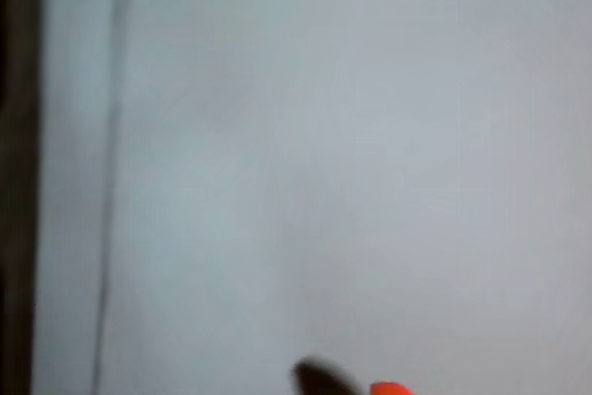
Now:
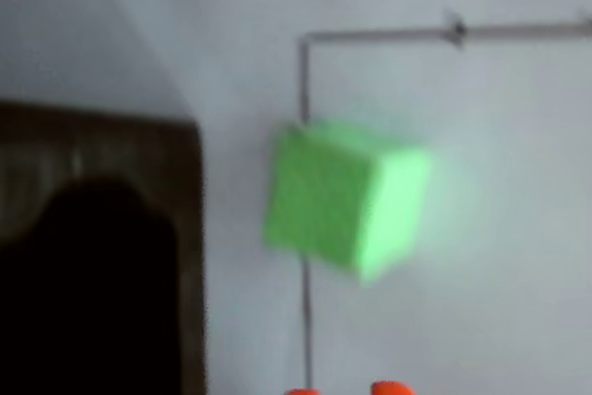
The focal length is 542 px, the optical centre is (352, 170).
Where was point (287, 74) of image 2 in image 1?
out of view
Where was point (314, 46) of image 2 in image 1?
out of view
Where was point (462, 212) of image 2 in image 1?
out of view
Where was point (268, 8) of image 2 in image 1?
out of view
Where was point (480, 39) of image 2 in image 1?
out of view
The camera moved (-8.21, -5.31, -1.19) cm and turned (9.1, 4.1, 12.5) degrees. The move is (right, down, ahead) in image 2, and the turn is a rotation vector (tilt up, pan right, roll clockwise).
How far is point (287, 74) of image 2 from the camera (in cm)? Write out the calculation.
In image 1: out of view, so can't triangulate
Depth ≈ 19.3 cm
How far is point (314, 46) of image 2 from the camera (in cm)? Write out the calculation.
In image 1: out of view, so can't triangulate
Depth ≈ 18.6 cm
